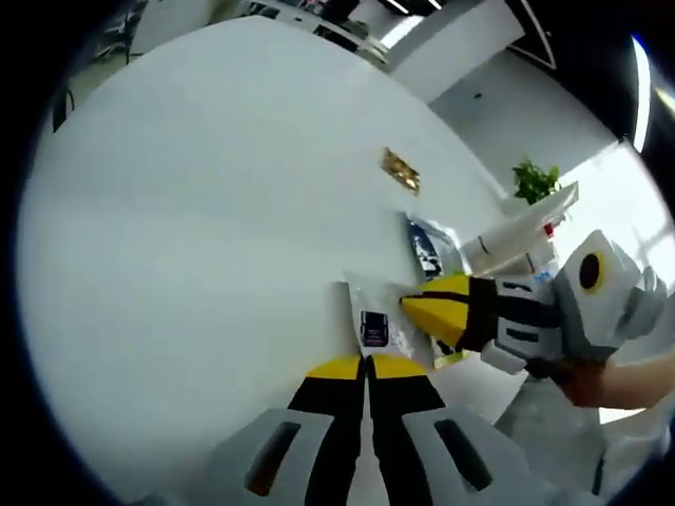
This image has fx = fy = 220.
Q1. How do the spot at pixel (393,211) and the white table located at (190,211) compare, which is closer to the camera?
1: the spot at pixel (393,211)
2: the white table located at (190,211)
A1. 2: the white table located at (190,211)

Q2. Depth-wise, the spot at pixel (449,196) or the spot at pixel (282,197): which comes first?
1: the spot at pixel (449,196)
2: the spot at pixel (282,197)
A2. 2: the spot at pixel (282,197)

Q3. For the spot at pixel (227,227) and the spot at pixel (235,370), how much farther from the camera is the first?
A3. 2.5 centimetres.

